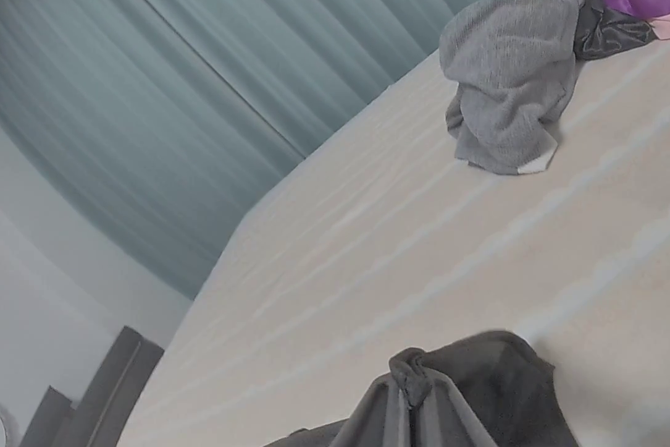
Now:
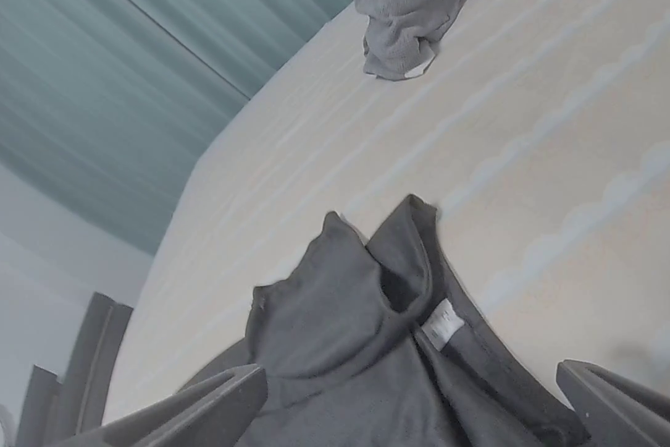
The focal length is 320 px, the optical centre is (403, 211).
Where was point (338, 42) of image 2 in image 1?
[406, 108]
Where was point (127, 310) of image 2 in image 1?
[157, 349]
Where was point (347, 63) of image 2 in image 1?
[422, 136]
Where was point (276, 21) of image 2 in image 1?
[339, 82]
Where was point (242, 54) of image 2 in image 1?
[300, 112]
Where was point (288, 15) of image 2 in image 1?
[351, 77]
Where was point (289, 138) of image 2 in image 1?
[348, 223]
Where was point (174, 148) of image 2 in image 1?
[224, 198]
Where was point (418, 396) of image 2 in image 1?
out of view
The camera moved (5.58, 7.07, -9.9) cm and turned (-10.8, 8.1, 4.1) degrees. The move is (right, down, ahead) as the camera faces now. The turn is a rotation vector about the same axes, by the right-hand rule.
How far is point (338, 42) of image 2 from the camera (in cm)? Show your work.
Same point in image 1: (406, 108)
Lens distortion: too large to triangulate
Depth: about 75.1 cm
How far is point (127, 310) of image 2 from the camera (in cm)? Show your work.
Same point in image 1: (157, 349)
Lens distortion: too large to triangulate
Depth: about 176.3 cm
